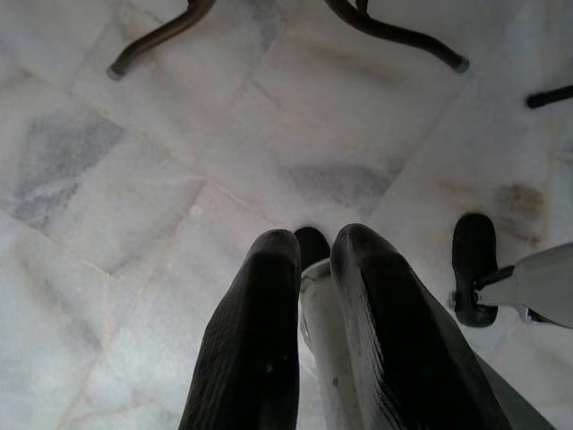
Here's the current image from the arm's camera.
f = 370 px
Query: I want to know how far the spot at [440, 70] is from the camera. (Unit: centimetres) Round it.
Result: 64 centimetres
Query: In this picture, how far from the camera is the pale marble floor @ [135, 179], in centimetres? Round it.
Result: 67 centimetres
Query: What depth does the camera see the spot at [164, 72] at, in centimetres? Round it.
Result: 67 centimetres
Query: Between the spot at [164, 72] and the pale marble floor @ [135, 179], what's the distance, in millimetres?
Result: 204 millimetres
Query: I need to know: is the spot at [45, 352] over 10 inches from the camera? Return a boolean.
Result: true
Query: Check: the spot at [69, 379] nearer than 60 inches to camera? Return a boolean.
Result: true
